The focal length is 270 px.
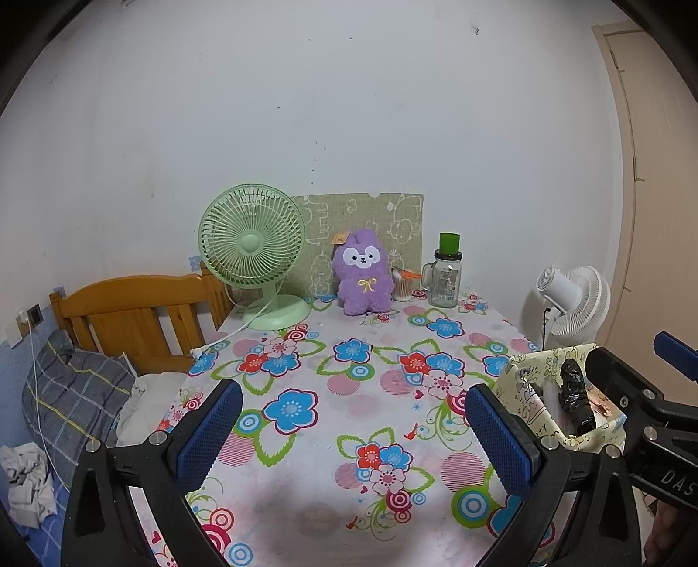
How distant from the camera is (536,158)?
63.8cm

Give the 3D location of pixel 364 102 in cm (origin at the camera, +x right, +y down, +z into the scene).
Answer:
(3.5, -53.4, 56.1)

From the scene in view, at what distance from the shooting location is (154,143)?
1.694 ft

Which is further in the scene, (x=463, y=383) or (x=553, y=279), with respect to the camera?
(x=553, y=279)

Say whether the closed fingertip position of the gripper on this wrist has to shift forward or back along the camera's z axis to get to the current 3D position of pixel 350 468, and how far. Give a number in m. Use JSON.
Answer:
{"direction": "forward", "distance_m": 0.146}

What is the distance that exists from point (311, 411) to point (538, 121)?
1.066 metres

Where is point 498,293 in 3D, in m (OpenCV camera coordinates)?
(0.505, -0.040, 0.825)

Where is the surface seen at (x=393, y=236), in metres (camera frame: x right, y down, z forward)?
(0.116, -0.191, 0.723)

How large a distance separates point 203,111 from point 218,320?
617 millimetres

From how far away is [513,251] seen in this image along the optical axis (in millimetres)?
768

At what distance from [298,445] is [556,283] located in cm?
81.3

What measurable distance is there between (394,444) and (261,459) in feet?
0.555

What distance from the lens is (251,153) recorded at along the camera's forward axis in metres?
0.588

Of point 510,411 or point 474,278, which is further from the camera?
point 474,278

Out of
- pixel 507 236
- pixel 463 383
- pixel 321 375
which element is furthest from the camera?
pixel 507 236

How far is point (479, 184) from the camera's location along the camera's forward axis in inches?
26.55

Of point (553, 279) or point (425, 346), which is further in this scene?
point (553, 279)

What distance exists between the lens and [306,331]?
22.86 inches

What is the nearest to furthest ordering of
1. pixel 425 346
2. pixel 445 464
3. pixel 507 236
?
1. pixel 445 464
2. pixel 425 346
3. pixel 507 236

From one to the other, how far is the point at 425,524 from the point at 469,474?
84 millimetres

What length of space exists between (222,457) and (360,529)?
19.6 cm

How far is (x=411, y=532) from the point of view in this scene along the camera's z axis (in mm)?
193

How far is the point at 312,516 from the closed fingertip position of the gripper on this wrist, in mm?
210

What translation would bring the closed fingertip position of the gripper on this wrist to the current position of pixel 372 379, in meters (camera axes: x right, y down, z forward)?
(0.035, 0.087, 0.299)

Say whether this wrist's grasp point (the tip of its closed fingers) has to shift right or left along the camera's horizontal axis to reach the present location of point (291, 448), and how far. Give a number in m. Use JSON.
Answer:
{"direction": "left", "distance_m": 0.077}

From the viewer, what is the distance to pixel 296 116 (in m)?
0.561

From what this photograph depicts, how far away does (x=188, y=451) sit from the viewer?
0.063m
